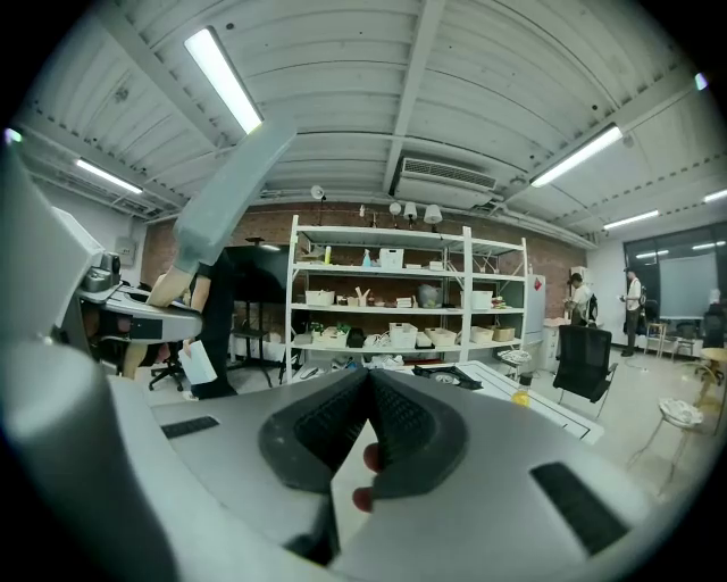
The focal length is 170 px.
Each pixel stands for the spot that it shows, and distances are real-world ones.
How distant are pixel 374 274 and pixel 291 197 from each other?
1.701m

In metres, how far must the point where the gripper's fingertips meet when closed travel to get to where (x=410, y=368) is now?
0.910

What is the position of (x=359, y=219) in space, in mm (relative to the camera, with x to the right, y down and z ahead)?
(-124, -1009, 2493)

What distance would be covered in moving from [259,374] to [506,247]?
3.769 metres

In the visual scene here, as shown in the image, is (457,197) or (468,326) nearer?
(468,326)

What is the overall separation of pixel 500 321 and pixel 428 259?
61.72 inches

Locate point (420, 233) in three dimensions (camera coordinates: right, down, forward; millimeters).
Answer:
(592, -589, 1814)

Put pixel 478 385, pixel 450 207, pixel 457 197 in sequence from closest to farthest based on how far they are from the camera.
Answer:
1. pixel 478 385
2. pixel 457 197
3. pixel 450 207

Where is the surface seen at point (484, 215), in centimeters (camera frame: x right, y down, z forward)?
(191.5, -116.6, 237.3)

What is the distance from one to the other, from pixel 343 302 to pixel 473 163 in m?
2.455

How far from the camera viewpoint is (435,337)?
1.827m

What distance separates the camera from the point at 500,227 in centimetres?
253.9

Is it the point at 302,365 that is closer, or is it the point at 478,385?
the point at 478,385

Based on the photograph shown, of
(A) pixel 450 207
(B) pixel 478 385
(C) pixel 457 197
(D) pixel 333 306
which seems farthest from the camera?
(A) pixel 450 207

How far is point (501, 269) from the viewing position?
2.537 metres

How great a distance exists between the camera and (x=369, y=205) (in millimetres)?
2494

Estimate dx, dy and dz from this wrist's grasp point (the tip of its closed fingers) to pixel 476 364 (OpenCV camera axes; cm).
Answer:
(66.2, 41.6, 77.1)

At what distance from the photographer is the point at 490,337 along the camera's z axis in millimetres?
1816

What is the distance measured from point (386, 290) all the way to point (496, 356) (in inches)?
82.70

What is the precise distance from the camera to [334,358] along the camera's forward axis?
2097 mm

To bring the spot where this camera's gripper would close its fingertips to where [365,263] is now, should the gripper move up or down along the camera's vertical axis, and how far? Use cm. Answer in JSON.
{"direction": "up", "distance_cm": 30.4}

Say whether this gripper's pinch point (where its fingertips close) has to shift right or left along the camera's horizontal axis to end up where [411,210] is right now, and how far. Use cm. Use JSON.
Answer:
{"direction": "right", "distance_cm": 52.3}

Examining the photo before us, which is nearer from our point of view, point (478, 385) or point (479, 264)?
point (478, 385)

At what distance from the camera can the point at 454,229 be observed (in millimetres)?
2503

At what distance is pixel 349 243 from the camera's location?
2398 millimetres

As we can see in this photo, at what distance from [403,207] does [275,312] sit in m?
2.508

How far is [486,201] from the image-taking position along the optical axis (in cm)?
207.6
